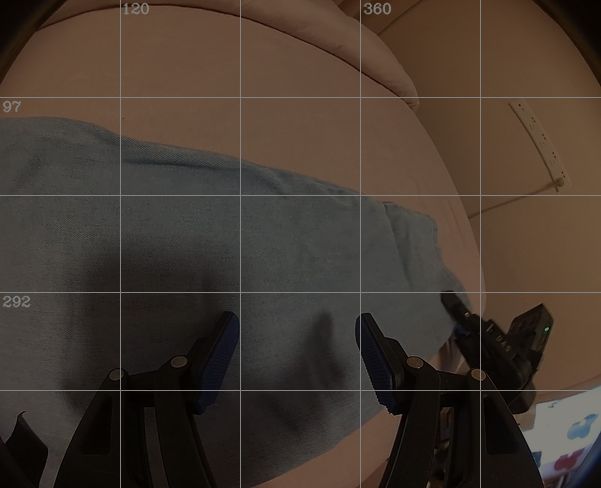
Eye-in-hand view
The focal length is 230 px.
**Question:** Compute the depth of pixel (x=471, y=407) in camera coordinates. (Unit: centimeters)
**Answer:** 4.4

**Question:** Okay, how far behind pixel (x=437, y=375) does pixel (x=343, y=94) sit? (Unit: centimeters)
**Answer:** 21.5

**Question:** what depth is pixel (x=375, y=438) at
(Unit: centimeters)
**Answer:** 13.7

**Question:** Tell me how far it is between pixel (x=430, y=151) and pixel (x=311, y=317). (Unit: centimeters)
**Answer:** 51.8

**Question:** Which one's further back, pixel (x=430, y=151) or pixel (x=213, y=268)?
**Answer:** pixel (x=430, y=151)

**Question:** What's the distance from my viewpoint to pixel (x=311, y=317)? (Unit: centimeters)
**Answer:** 13.1

